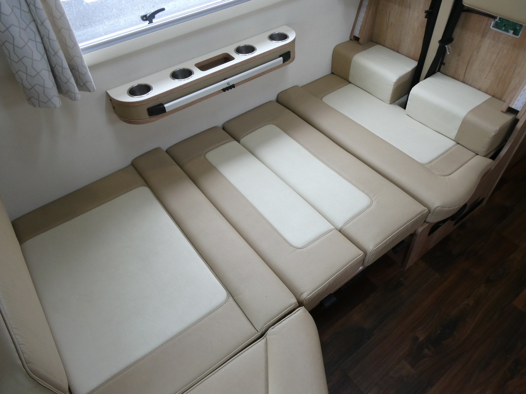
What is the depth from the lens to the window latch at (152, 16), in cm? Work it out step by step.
Opposite edges: (140, 19), (165, 9)
True size across the line of sight ≈ 9.7 cm
Apparent size = √((165 - 140)² + (19 - 9)²) = 27 px
Focal length ≈ 360 px
Distance from the camera = focal length · true size / apparent size = 360 · 9.7 / 27 = 129.3 cm
